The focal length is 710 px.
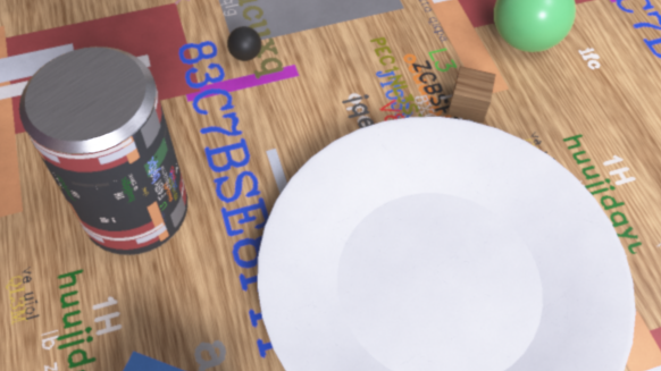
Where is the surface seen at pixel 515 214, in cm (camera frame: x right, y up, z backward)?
(11.6, -1.8, -44.8)

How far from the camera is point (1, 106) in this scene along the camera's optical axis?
487 mm

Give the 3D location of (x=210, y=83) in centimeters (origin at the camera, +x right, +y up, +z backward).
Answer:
(-8.6, 7.3, -50.2)

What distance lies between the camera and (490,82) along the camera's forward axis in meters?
0.48

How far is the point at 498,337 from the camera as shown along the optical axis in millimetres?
410

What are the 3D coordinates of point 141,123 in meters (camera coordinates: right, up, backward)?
(-0.091, 0.030, -0.340)

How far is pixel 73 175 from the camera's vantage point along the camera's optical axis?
34.9 cm

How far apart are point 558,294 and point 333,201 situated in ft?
0.47

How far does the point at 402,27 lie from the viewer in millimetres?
534

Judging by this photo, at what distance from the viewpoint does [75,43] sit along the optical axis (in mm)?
518

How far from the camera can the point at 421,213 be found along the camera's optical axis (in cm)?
44.9

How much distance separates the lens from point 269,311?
39.4 cm

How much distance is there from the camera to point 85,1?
539 mm
